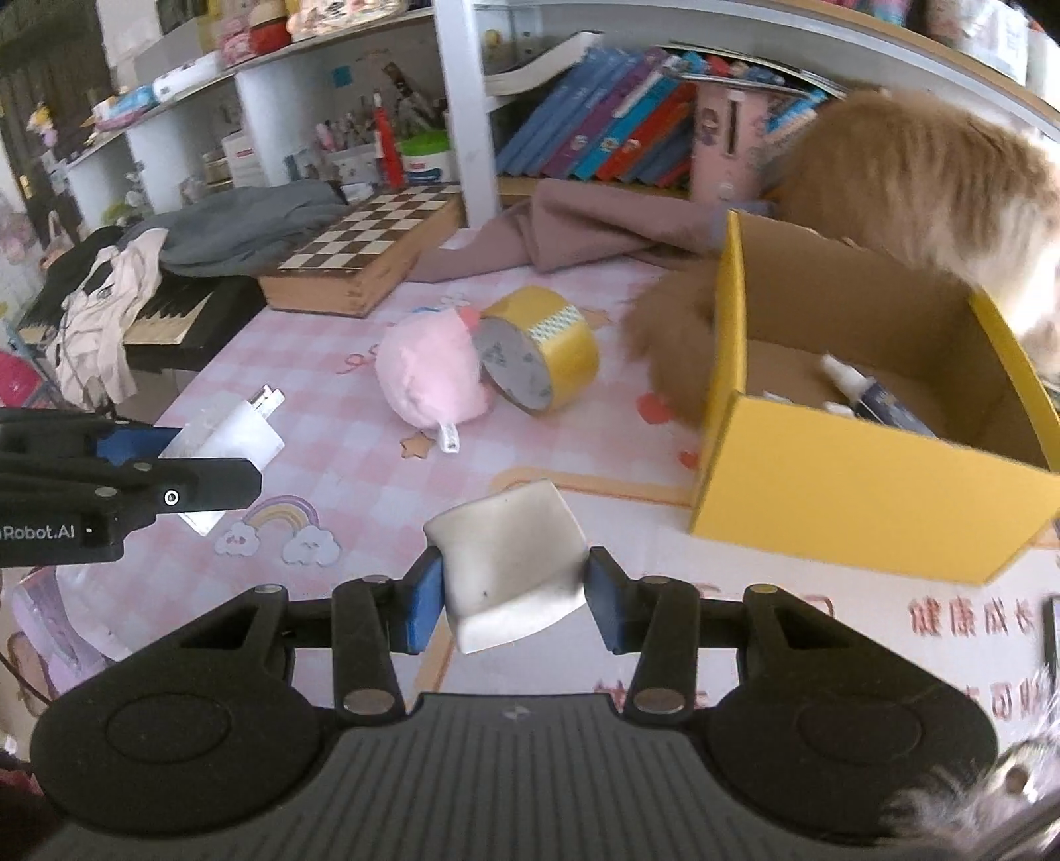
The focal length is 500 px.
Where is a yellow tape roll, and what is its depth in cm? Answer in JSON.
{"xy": [540, 348], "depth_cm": 30.7}
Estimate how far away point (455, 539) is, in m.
0.145
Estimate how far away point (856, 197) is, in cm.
29.9
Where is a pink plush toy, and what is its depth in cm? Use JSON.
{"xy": [430, 378], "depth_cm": 31.7}
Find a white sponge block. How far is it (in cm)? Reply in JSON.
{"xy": [511, 565], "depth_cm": 13.9}
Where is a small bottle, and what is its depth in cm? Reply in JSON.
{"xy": [862, 390], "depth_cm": 30.8}
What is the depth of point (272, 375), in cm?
43.6
